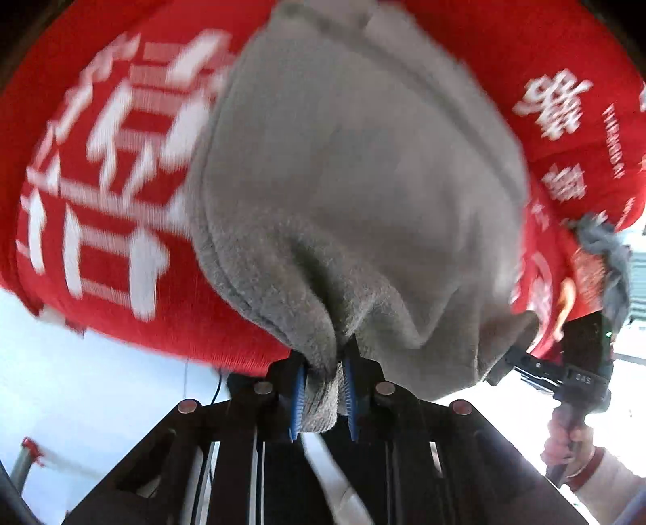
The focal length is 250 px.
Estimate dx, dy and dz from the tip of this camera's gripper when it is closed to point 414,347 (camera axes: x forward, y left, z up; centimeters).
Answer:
(4.5, -7.0, -2.1)

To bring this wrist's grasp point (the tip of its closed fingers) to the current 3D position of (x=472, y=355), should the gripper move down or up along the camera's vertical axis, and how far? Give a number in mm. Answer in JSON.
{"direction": "down", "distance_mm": 39}

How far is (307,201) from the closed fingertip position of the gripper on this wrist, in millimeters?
84

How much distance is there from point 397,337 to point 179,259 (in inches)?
6.06

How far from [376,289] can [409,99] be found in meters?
0.176

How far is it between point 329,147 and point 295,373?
141mm

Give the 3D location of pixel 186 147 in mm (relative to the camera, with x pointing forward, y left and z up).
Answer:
(120, 83, 77)

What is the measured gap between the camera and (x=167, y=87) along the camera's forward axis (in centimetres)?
10.2

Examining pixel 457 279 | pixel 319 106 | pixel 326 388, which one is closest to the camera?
pixel 326 388

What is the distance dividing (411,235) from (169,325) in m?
0.190

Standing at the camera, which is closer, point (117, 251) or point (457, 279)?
point (117, 251)

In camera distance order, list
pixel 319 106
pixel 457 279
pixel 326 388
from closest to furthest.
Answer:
pixel 326 388 < pixel 319 106 < pixel 457 279

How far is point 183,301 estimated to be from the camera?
145 millimetres

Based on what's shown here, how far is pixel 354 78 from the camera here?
0.150 m

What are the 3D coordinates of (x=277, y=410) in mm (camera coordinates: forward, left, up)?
(72, 15, -44)

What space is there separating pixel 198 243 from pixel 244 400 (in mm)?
80

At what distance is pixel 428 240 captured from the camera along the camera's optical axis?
19.4cm

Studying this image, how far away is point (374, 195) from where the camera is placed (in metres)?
0.169

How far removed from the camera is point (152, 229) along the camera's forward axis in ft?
0.404

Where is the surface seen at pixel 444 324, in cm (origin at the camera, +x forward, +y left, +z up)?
(19.2, -10.3, -4.2)

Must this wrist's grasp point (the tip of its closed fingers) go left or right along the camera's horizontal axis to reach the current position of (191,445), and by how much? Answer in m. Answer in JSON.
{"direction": "left", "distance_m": 0.037}

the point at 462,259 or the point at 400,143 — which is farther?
the point at 462,259

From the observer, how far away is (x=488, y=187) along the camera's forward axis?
0.237 meters

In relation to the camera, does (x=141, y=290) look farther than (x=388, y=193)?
No

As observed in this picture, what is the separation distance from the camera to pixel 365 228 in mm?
171

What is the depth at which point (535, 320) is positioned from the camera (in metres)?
0.186

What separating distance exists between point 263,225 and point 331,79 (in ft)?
0.421
